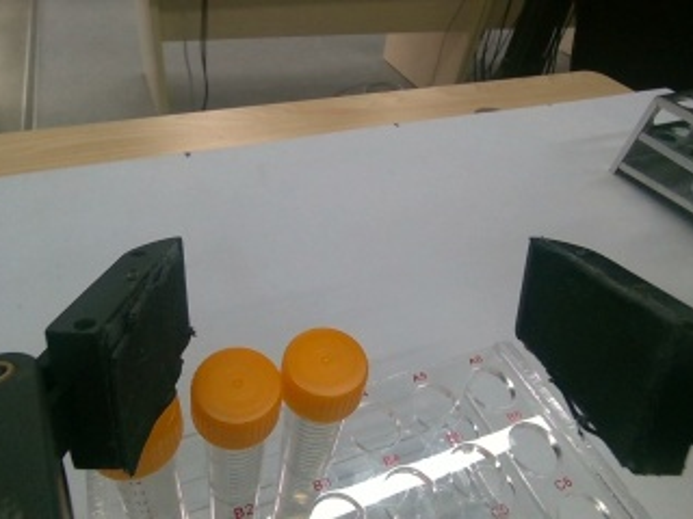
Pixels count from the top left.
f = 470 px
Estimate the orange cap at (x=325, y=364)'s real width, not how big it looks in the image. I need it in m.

It's about 0.020 m across.

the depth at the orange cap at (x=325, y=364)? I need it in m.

Approximately 0.111 m.

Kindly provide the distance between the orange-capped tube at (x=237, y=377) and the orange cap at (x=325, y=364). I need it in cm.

Around 2.1 cm.

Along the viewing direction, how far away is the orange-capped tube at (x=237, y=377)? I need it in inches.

The depth is 4.2 in.

